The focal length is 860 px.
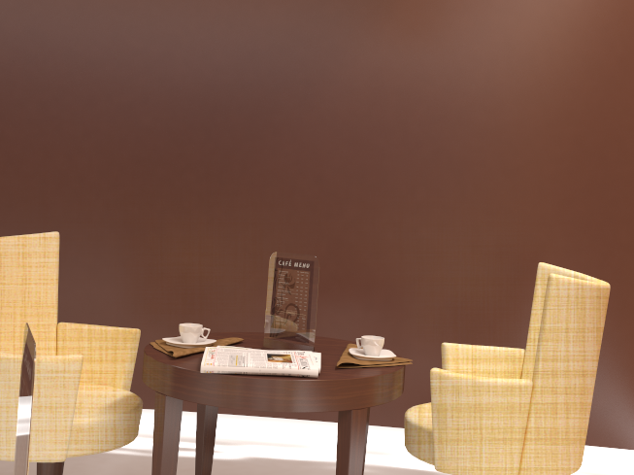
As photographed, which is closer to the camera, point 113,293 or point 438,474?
point 438,474

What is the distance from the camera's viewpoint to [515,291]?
4.25 meters

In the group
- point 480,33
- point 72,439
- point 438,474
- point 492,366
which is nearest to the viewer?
point 72,439

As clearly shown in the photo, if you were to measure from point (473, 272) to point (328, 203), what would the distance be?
0.80 metres

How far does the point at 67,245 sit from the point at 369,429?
70.7 inches

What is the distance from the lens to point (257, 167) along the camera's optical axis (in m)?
4.38

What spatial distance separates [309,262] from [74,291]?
192 centimetres

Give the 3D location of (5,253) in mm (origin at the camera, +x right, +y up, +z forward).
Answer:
(-1136, -54, 3200)

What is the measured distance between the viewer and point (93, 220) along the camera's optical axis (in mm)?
4404

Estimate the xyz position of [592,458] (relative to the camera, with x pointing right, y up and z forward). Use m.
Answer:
(1.37, -1.10, 4.31)

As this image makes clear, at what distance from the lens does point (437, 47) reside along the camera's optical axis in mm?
4266

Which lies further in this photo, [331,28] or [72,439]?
[331,28]

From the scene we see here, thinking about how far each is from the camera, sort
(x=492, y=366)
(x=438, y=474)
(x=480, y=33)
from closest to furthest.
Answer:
(x=492, y=366)
(x=438, y=474)
(x=480, y=33)

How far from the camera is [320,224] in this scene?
172 inches

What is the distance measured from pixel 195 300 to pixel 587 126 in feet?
7.04

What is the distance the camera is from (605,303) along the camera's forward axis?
2854 millimetres

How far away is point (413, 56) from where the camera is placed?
428cm

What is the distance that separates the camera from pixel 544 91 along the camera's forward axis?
420 centimetres

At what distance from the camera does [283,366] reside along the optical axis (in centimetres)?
253

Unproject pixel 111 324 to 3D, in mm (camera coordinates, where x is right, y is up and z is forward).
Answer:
(-1037, -438, 4429)

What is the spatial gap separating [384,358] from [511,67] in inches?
78.6

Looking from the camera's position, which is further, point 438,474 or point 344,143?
point 344,143

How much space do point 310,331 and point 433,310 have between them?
1.51 meters
